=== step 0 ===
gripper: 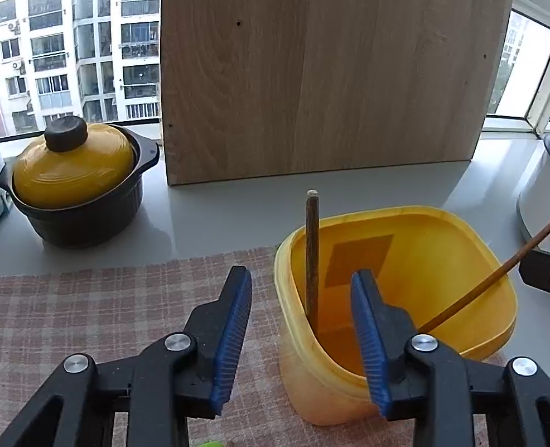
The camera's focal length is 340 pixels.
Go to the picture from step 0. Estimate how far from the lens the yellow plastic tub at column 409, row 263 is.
around 262 mm
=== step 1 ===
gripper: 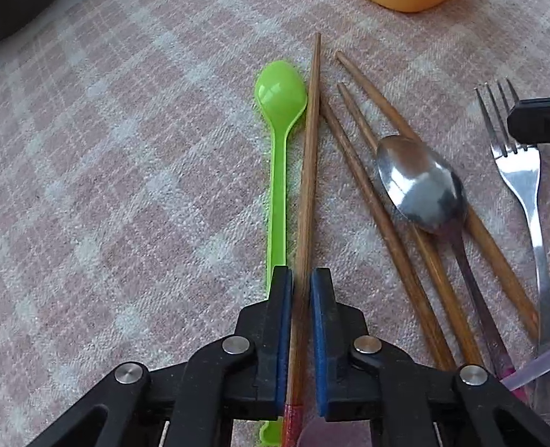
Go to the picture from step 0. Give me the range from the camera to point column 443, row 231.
around 234 mm
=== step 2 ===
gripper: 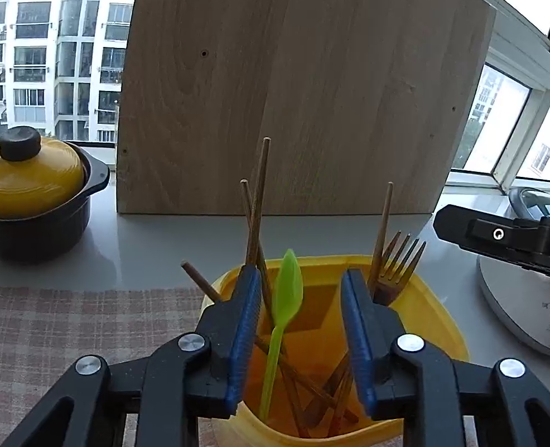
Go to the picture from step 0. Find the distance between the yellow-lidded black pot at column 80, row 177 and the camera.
around 300 mm
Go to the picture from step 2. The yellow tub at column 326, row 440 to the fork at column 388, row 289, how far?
around 128 mm
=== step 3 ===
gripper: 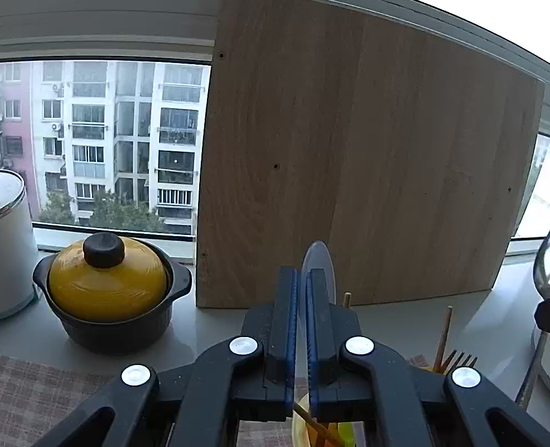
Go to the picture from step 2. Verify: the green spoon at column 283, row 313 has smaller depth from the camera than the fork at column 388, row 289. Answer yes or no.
yes
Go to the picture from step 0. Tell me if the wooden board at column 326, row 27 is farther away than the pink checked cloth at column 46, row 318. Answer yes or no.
yes
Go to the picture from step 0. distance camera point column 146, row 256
around 353 mm
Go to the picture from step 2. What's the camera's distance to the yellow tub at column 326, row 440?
around 118 mm
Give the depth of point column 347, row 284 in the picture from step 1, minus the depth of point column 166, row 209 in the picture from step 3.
-416 mm
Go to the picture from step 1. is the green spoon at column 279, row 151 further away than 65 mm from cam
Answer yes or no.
yes
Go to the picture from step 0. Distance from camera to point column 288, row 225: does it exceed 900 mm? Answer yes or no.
no
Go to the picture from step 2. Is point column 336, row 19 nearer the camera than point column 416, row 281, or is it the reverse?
point column 416, row 281
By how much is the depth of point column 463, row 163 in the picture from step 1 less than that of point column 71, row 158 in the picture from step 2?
182 mm
